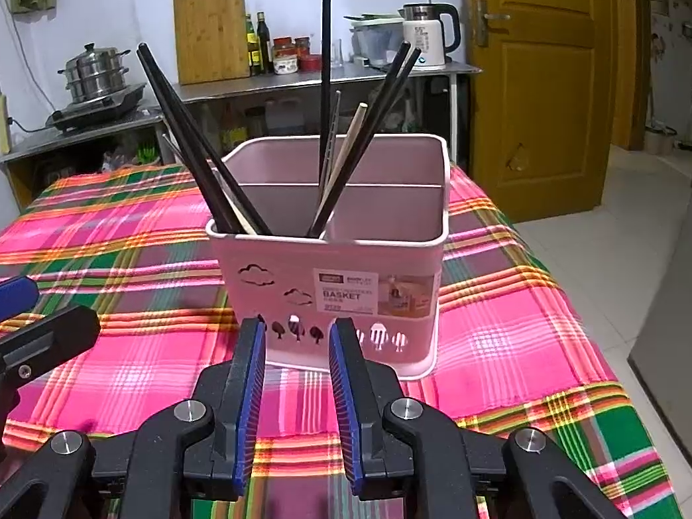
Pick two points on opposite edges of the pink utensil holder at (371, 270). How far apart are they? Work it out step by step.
True size ≈ 13.6 cm
Edges: (213, 252), (441, 257)
Size in pixels = √((441 − 213)² + (257 − 252)²) = 228 px
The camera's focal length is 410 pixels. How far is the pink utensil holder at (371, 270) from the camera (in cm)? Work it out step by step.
Distance from the camera = focal length × true size ÷ size in pixels = 410 × 13.6 ÷ 228 = 24.5 cm
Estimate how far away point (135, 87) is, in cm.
147.3
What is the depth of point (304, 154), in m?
0.301
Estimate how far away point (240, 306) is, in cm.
27.5
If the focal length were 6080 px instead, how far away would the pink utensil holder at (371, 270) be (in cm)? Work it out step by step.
Distance from the camera = focal length × true size ÷ size in pixels = 6080 × 13.6 ÷ 228 = 362.7 cm
